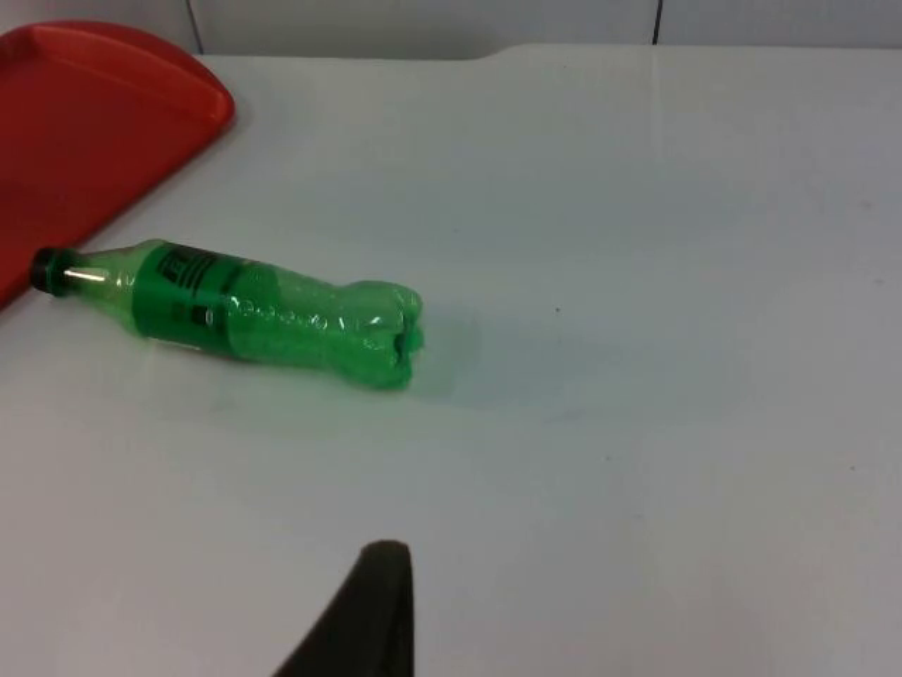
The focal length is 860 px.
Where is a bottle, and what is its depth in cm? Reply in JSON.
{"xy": [243, 309], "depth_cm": 46.7}
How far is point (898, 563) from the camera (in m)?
0.411
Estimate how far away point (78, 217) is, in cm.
59.8
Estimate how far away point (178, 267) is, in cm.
47.8
